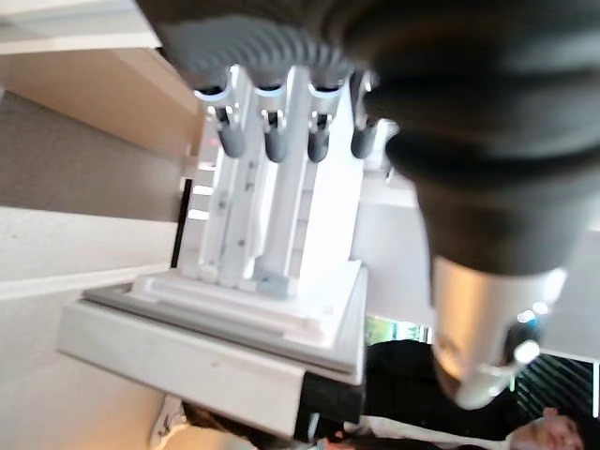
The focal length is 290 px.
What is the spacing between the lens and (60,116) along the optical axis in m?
0.621

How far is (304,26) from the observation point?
0.216 feet

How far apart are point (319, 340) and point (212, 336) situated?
88mm

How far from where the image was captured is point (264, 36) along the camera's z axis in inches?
2.86

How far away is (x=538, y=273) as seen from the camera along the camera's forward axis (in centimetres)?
6.8

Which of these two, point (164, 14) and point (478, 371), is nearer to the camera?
point (164, 14)

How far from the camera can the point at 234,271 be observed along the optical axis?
315mm

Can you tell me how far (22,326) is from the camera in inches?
24.17

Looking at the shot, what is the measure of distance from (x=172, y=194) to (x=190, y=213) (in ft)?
2.154

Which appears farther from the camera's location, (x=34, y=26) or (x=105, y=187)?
(x=105, y=187)

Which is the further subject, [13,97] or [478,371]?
[13,97]

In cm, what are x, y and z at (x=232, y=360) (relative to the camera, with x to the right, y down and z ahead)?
(-5.6, 8.8, 22.3)

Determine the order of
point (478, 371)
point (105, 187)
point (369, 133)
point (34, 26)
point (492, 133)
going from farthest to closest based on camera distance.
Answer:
1. point (105, 187)
2. point (34, 26)
3. point (369, 133)
4. point (478, 371)
5. point (492, 133)

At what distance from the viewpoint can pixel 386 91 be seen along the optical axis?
0.062 meters

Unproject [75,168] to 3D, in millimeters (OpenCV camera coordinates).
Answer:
(-521, -170, 664)

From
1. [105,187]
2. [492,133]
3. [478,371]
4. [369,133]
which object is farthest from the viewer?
[105,187]

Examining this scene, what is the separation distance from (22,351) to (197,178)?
0.619 metres

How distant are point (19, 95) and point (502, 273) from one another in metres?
0.806

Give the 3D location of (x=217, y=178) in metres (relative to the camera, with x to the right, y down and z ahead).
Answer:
(-0.100, -0.072, 0.326)

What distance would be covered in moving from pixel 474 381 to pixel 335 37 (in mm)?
105

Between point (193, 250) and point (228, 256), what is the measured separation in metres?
0.047

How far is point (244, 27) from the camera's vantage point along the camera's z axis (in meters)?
0.071

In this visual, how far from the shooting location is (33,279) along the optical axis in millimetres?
620
